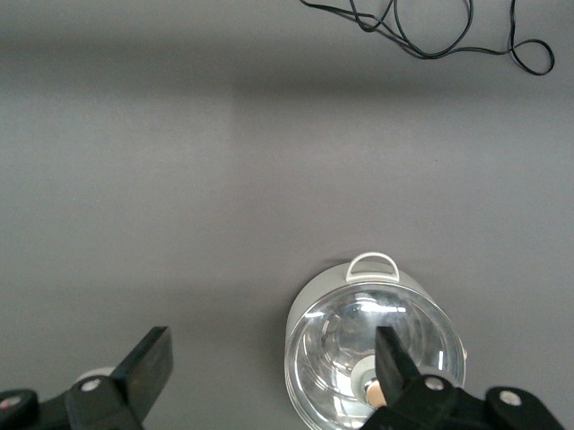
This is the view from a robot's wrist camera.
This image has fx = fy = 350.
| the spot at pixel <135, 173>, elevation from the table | 0 centimetres |
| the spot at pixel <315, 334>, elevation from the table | 6 centimetres |
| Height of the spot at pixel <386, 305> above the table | 5 centimetres |
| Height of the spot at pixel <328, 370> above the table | 4 centimetres |
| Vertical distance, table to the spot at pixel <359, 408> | 8 centimetres |
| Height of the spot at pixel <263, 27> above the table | 0 centimetres |
